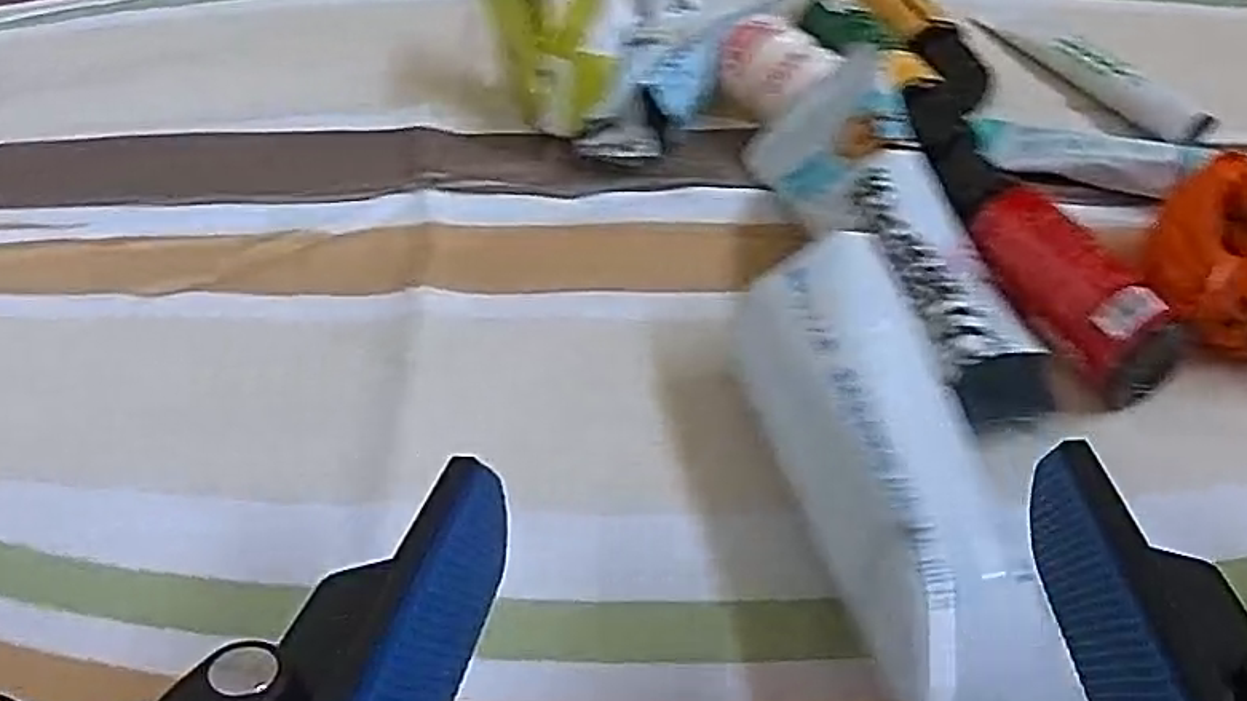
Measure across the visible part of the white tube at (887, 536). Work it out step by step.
Actual size ≈ 2.9 cm
Endpoints: (826, 566), (990, 488)
Apparent size = sqrt((990 - 826)^2 + (566 - 488)^2) = 182 px
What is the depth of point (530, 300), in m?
0.210
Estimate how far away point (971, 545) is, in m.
0.141
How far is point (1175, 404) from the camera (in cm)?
19.5
